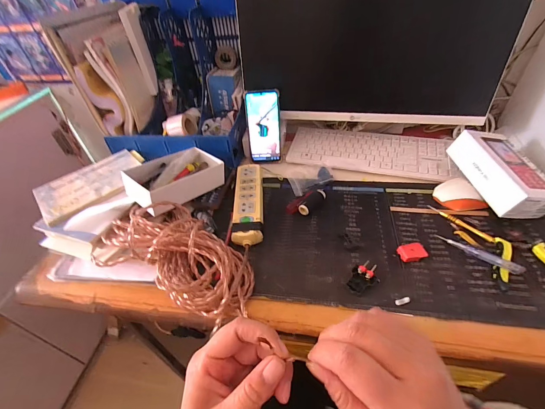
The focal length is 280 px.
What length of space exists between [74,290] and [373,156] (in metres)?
0.64

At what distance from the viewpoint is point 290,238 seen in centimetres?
50.6

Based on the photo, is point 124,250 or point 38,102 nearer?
point 124,250

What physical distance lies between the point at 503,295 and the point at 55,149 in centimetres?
120.9

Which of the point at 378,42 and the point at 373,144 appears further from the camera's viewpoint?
the point at 378,42

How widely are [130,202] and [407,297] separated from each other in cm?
49.8

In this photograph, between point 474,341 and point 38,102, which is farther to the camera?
point 38,102

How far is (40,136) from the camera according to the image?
0.87m

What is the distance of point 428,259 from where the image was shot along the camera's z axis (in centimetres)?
44.9

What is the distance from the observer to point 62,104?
90.9 cm

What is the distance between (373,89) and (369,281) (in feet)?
2.01

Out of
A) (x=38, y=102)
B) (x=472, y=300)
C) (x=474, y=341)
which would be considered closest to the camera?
(x=474, y=341)

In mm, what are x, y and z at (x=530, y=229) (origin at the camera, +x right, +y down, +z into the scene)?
(444, 44, 478)

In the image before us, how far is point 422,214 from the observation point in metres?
0.52

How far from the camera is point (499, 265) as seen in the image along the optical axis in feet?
1.37

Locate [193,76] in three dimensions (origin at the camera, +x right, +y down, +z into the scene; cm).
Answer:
(-20.7, -33.6, 72.8)

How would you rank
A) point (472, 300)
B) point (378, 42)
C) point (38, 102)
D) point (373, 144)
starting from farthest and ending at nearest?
point (38, 102)
point (378, 42)
point (373, 144)
point (472, 300)

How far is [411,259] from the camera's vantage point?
44.5cm

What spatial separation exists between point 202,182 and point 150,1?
0.46 metres

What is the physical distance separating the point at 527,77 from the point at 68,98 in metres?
1.26

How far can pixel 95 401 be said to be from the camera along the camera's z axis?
107.1 centimetres

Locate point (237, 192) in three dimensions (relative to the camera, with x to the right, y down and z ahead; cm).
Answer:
(-7.1, -2.4, 56.3)

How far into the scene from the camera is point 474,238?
0.48 m
